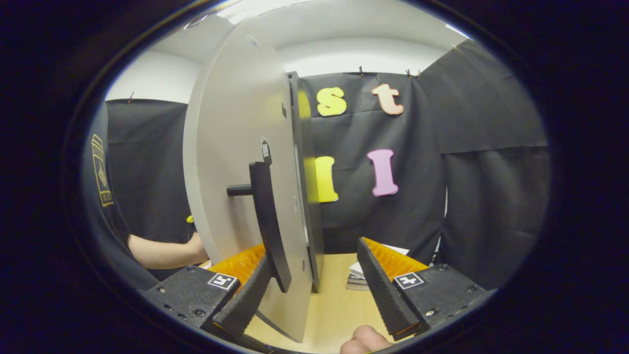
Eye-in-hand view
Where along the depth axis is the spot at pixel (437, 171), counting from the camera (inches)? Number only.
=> 33.5
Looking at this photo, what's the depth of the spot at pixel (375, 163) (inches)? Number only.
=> 34.9
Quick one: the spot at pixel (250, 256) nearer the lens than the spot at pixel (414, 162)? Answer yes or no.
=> Yes.
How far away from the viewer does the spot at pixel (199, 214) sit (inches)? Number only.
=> 3.5
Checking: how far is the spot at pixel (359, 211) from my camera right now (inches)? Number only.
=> 35.7
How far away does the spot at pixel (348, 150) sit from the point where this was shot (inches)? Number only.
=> 36.6
